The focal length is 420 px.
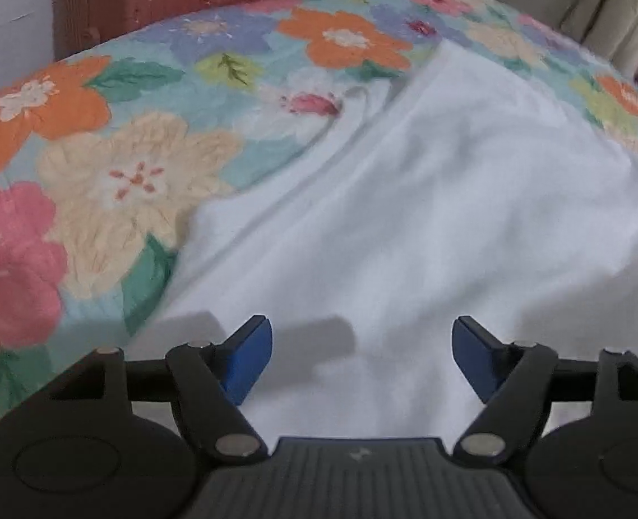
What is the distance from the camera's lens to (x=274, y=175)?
0.896ft

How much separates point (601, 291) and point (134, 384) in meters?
0.297

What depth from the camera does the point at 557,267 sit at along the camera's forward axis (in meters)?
0.255

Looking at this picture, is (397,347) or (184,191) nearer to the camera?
(397,347)

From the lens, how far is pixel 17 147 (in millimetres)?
265

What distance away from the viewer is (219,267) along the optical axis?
221 millimetres

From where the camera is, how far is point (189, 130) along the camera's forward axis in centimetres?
30.8

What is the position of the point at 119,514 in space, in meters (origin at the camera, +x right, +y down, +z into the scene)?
(-0.029, 0.037, 0.047)

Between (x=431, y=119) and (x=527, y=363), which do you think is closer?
(x=527, y=363)

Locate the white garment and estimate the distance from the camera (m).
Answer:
(442,216), 0.267 m

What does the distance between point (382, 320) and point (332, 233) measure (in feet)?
0.207

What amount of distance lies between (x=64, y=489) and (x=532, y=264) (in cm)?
27.7

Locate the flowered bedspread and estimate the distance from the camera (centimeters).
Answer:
(73, 170), 26.4 centimeters

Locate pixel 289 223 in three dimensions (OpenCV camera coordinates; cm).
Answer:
(-1.8, -2.2, 25.4)

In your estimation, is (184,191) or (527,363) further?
(184,191)

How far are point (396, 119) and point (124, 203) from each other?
8.72 inches

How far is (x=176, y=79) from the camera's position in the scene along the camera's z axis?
0.346 m

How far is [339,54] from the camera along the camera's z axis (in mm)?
426

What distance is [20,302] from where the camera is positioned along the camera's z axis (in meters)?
0.199
